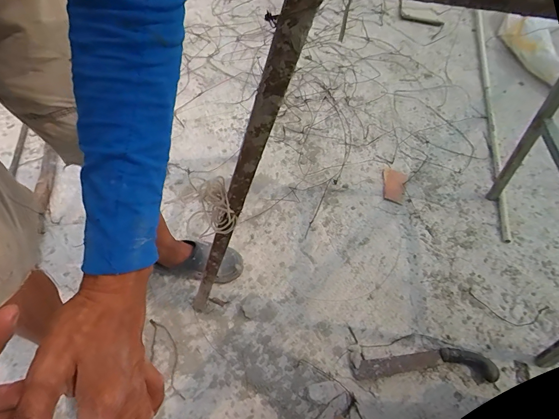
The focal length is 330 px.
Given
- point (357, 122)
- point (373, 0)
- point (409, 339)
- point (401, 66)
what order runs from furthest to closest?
1. point (373, 0)
2. point (401, 66)
3. point (357, 122)
4. point (409, 339)

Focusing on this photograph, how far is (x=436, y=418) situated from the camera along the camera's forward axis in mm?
793

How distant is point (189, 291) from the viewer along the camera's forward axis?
92.1cm

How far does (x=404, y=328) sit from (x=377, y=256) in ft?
0.697

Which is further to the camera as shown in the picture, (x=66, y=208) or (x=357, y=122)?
(x=357, y=122)

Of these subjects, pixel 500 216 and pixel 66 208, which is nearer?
pixel 66 208

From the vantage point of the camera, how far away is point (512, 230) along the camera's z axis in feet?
3.714

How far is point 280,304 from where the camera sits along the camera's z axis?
91.6cm

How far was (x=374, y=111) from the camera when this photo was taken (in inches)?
54.71

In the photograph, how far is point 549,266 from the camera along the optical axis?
1.063 meters

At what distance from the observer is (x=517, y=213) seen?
1182mm

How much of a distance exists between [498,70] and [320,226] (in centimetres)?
120.6

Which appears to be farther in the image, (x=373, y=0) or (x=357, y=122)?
(x=373, y=0)

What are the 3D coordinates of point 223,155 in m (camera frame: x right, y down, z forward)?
(-0.206, -0.200, 1.218)

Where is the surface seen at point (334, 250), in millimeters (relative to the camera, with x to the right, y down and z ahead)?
(170, 127, 1022)

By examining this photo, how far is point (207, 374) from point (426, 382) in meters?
0.549

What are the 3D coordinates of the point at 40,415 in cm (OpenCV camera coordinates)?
(-14.6, 12.6, 20.2)

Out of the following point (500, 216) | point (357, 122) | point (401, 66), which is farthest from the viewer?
point (401, 66)

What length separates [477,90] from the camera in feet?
5.006

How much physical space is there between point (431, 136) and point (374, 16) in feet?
3.028

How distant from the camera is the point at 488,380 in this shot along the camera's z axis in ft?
2.745

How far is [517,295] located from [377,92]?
3.102ft

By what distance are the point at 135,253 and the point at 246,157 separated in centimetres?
22.7
